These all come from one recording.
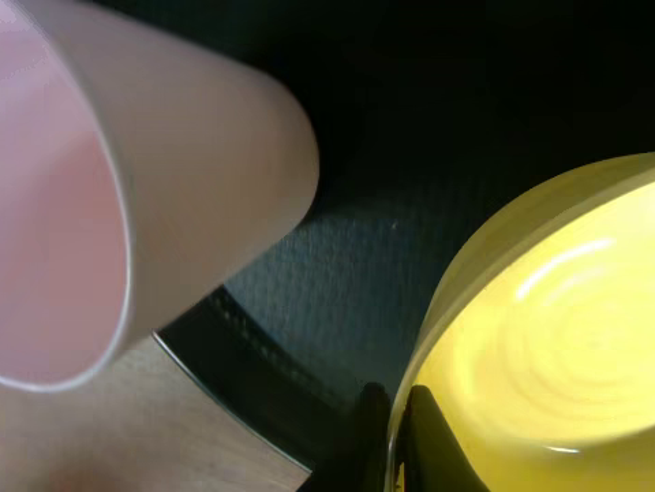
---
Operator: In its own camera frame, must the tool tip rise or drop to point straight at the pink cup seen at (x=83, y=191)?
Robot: Up
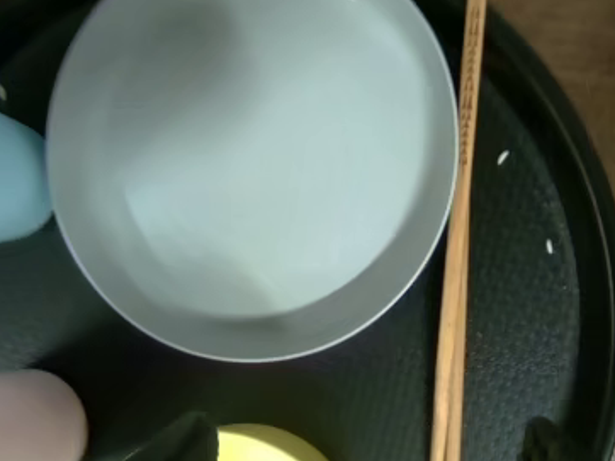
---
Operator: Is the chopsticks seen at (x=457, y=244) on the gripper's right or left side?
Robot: Right
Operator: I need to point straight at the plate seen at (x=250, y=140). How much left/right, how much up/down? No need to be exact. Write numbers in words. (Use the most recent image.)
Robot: Five centimetres left / one centimetre up
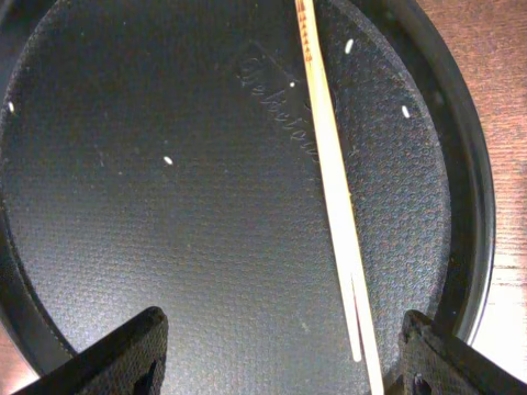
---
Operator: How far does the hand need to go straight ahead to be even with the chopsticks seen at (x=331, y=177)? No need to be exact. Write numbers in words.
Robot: Eleven centimetres
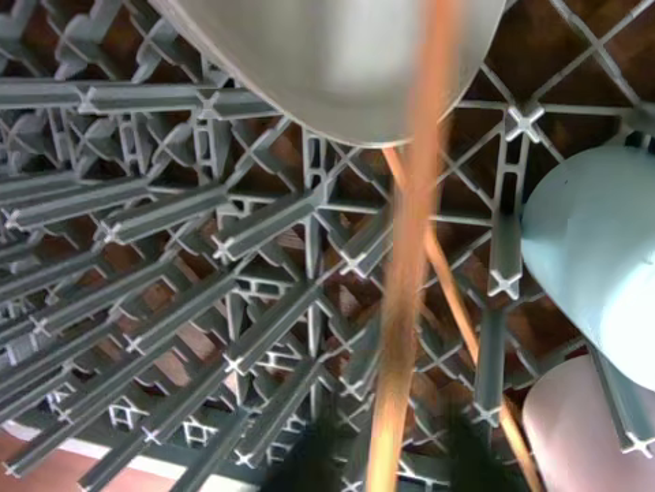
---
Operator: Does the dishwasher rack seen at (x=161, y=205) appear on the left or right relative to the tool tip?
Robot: Left
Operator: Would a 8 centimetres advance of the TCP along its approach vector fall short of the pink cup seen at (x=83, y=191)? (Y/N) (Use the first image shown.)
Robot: N
